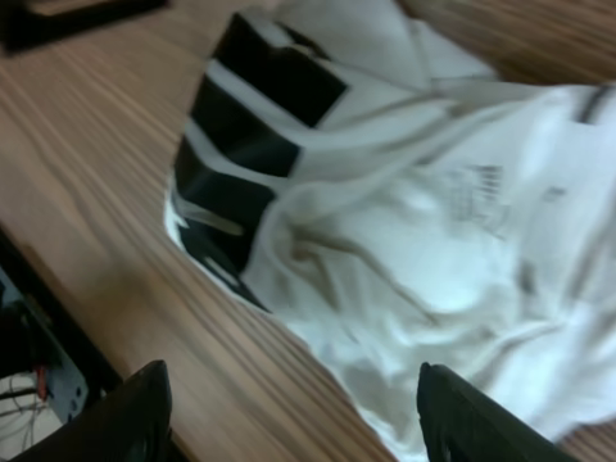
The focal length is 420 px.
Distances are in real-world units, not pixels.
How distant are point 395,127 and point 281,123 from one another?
0.045 metres

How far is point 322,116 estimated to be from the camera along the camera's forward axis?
16.1 cm

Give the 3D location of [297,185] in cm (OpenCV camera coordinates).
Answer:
(-0.4, -1.9, 17.0)

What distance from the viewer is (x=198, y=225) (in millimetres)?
190

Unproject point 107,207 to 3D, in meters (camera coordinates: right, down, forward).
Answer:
(-0.163, -0.019, 0.336)

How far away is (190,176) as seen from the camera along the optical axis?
7.21 inches

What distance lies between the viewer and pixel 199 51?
0.265 metres

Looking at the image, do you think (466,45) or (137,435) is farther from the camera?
(466,45)

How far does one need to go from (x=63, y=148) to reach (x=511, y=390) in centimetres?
37.8

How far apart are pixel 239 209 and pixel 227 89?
1.98 inches

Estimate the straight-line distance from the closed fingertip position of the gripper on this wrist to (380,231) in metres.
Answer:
0.086

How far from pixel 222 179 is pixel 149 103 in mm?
157

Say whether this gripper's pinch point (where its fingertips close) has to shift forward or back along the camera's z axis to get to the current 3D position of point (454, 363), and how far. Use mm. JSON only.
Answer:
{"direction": "forward", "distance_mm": 66}

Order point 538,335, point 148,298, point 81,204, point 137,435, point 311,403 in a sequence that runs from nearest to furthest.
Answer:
1. point 137,435
2. point 538,335
3. point 311,403
4. point 148,298
5. point 81,204

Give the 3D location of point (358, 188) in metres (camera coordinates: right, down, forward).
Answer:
(0.020, -0.017, 0.164)

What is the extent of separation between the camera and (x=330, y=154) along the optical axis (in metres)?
0.163

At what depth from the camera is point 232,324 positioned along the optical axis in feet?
0.914

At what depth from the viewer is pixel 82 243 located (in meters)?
0.361

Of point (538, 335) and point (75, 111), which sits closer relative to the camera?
point (538, 335)

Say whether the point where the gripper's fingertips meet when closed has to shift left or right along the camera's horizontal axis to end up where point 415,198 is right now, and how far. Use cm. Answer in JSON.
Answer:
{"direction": "right", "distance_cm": 4.2}

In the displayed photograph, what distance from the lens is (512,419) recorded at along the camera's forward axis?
0.068 meters

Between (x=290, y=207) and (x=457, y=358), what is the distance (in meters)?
0.089

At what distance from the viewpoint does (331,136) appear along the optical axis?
0.526 feet

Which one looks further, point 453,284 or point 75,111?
point 75,111

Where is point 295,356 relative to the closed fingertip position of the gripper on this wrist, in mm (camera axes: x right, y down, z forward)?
(-6, 42, 159)

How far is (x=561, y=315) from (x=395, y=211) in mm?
67

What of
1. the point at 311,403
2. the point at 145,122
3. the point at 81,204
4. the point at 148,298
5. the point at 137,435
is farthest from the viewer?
the point at 81,204
